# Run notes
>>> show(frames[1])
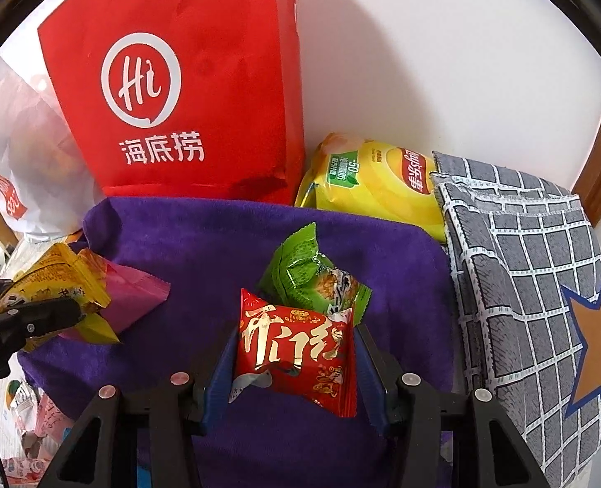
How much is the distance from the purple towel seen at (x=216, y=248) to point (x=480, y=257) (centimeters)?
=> The distance is about 20.7 centimetres.
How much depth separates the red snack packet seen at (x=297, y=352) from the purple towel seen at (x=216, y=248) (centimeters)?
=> Depth difference is 12.2 centimetres.
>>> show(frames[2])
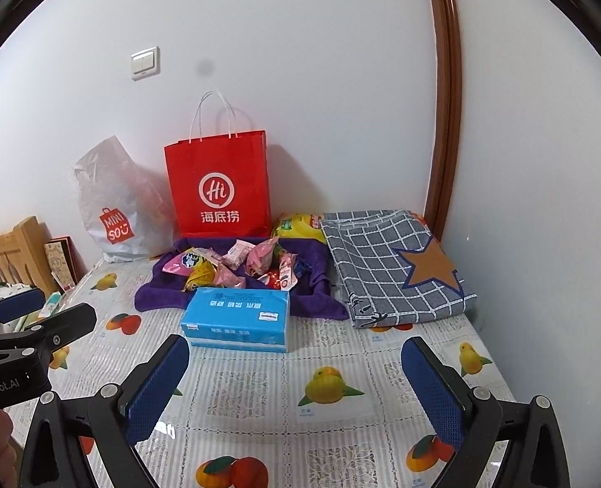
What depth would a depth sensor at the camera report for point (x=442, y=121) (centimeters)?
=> 55.2 centimetres, roughly.
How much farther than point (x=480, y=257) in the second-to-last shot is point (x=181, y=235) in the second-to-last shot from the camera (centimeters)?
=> 8.8 centimetres more distance.
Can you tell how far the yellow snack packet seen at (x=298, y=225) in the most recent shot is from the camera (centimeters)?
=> 62.3 centimetres or so.
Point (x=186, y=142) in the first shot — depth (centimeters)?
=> 17.4 centimetres from the camera.
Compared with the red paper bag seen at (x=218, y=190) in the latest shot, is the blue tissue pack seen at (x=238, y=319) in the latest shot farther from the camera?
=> No.
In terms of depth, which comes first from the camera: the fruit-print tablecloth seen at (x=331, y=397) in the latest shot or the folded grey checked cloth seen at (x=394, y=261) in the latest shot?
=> Closer: the fruit-print tablecloth
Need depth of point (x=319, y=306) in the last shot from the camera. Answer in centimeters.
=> Looks like 41.0 centimetres.
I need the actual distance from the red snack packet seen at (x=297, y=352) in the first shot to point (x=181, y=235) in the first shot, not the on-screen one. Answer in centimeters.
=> About 18.0 centimetres.
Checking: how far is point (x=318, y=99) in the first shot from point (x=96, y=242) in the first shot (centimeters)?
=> My estimate is 28.0 centimetres.
